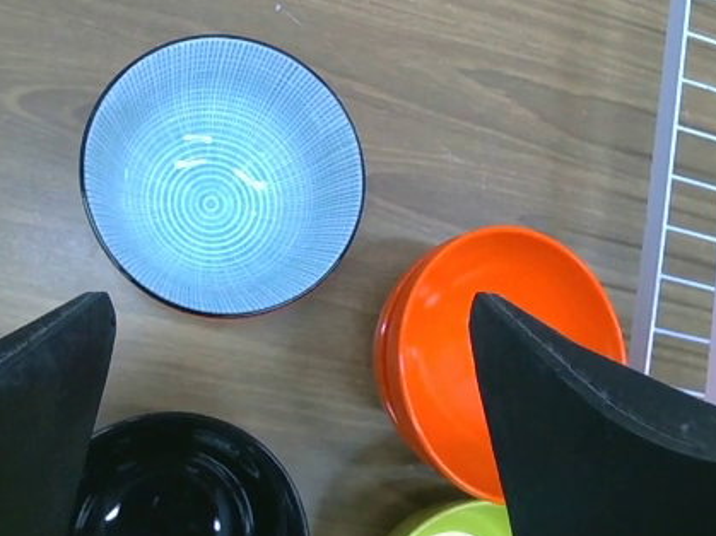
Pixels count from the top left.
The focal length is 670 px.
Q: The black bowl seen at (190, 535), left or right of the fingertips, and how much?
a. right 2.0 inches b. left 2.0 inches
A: b. left 2.0 inches
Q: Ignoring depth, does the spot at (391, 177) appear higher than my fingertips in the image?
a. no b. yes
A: b. yes
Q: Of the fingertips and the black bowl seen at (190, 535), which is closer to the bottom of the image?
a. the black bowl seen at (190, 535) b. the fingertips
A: a. the black bowl seen at (190, 535)
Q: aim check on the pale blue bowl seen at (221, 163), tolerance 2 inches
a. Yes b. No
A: b. No
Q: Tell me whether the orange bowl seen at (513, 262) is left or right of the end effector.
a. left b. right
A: b. right
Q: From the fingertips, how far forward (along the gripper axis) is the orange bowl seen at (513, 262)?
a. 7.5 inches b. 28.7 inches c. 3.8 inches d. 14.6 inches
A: c. 3.8 inches
